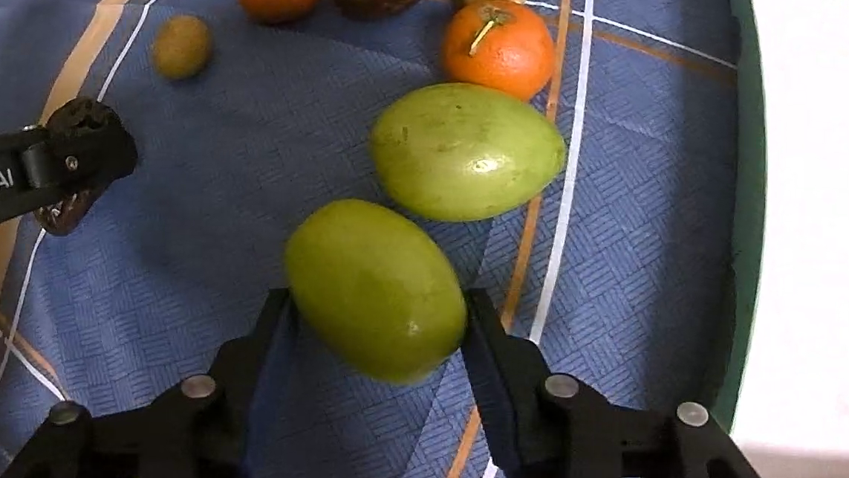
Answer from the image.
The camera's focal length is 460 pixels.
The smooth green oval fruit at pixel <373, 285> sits 98 mm from the camera.
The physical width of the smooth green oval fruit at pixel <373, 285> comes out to 47 mm.
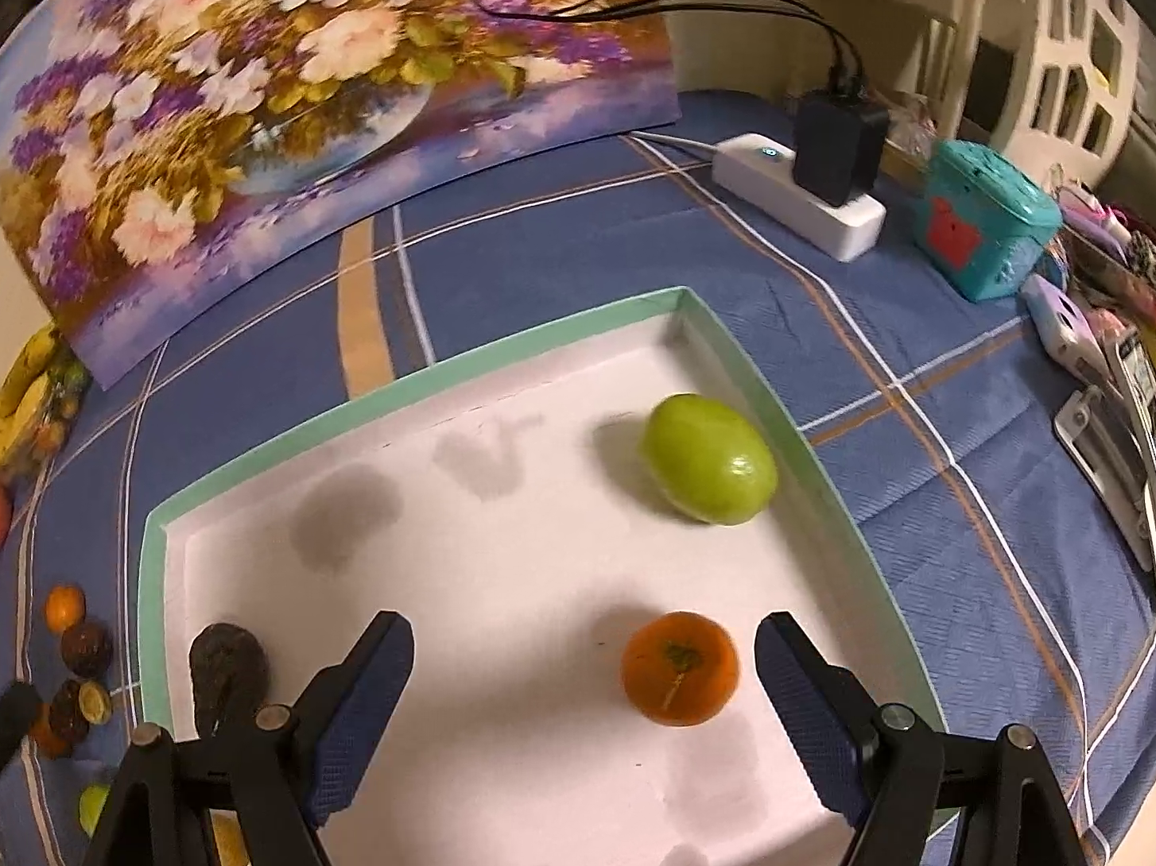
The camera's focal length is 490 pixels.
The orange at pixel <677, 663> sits 128 mm from the camera.
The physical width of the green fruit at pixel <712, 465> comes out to 49 mm.
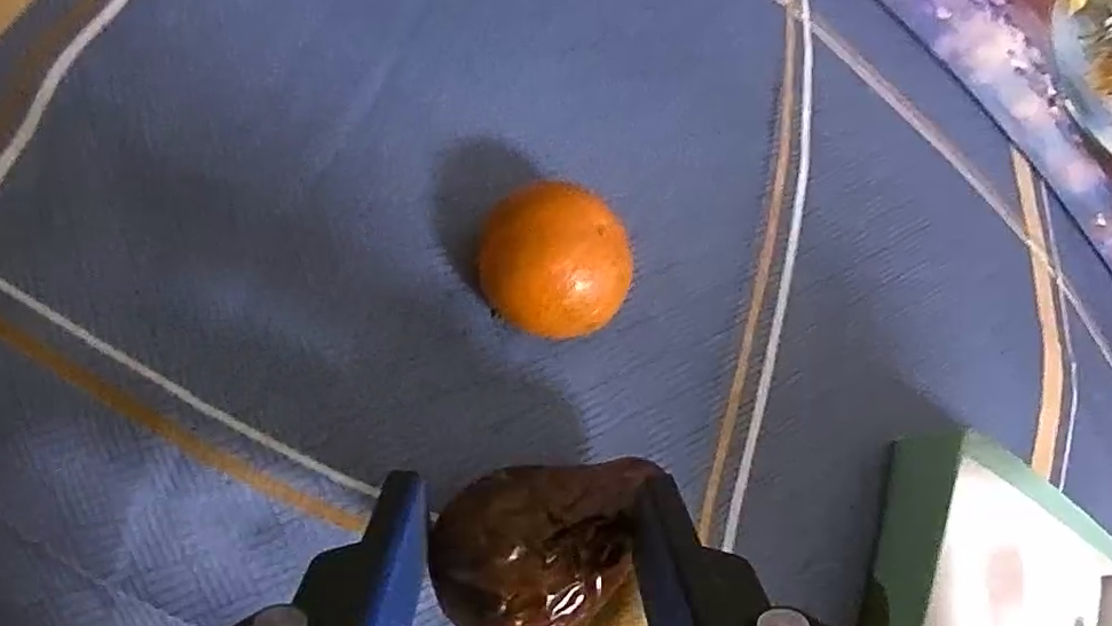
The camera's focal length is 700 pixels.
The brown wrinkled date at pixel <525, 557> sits 108 mm from the camera.
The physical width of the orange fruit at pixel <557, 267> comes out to 34 mm.
